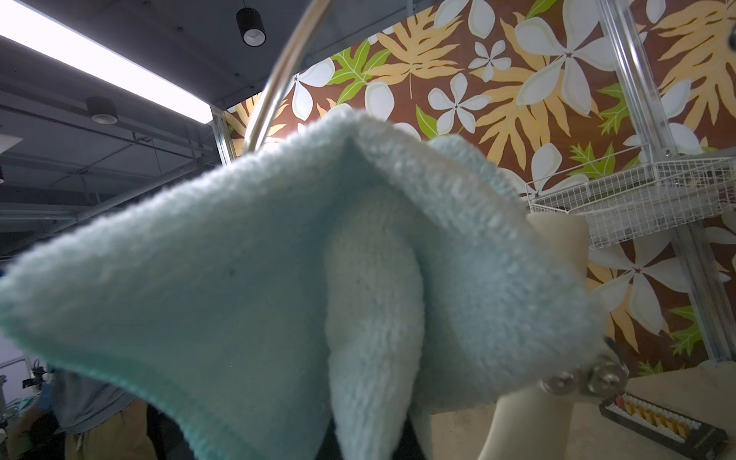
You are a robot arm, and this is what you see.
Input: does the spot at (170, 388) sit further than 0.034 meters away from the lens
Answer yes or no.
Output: yes
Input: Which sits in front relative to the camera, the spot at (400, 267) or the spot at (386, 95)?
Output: The spot at (400, 267) is closer.
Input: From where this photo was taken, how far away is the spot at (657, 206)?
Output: About 0.461 meters from the camera.
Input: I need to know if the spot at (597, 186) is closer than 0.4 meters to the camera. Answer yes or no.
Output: no
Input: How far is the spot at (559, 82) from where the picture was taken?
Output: That's 0.632 meters.
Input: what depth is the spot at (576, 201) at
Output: It's about 0.606 meters away.
